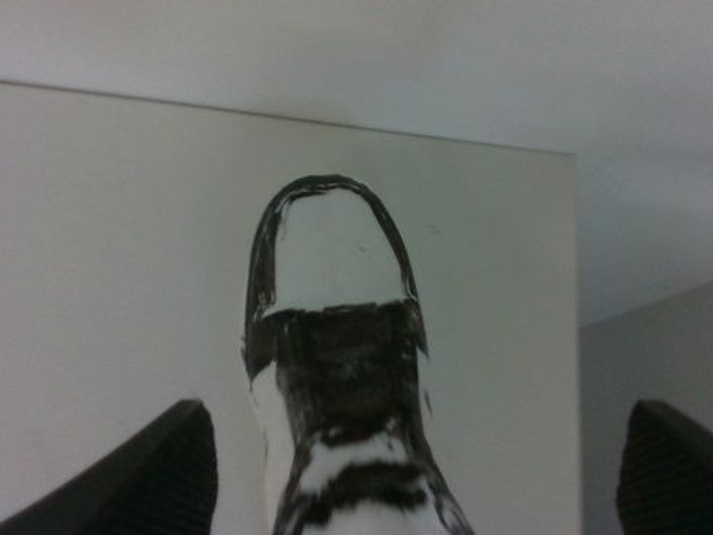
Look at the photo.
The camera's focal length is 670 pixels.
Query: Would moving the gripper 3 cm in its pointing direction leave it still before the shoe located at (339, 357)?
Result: Yes
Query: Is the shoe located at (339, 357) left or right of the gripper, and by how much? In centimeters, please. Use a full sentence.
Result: The left/right gap between the gripper fingers and the shoe located at (339, 357) measures 1.7 cm to the left.
